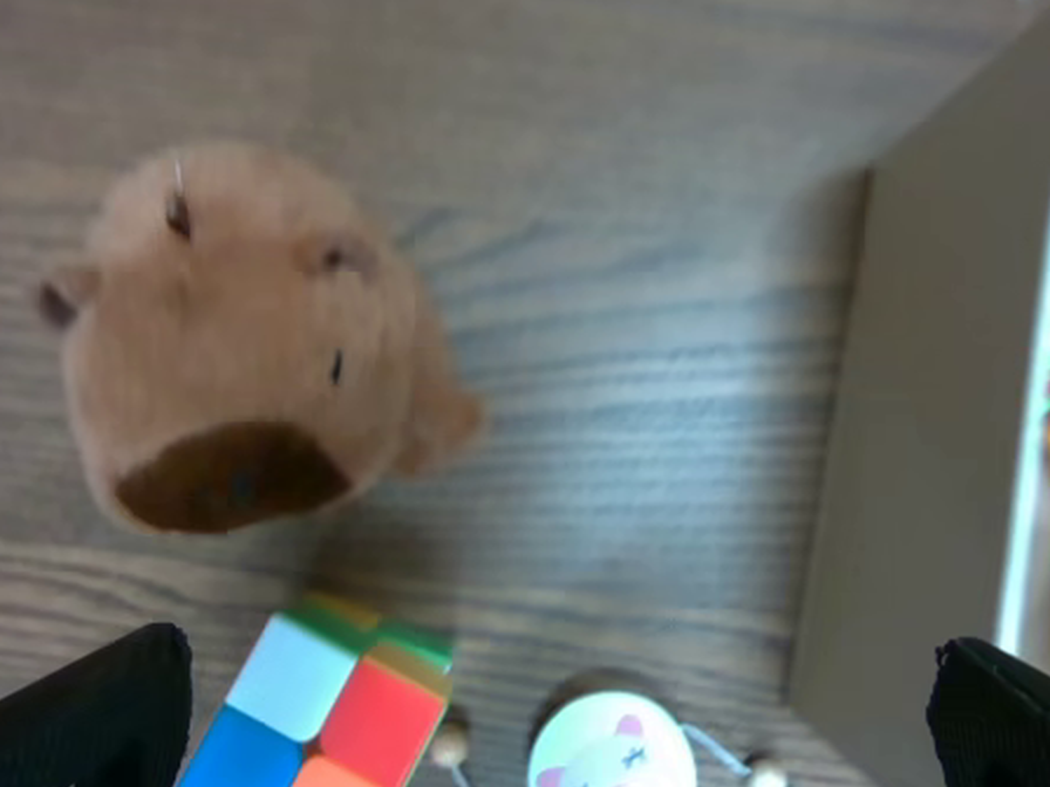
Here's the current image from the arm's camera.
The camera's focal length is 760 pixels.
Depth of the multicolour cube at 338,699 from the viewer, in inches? It's roughly 7.3 inches from the lens.
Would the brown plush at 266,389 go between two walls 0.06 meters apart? No
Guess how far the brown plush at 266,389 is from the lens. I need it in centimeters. It's 14.1 centimeters away.
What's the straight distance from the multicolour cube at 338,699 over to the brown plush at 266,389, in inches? I get 3.5 inches.
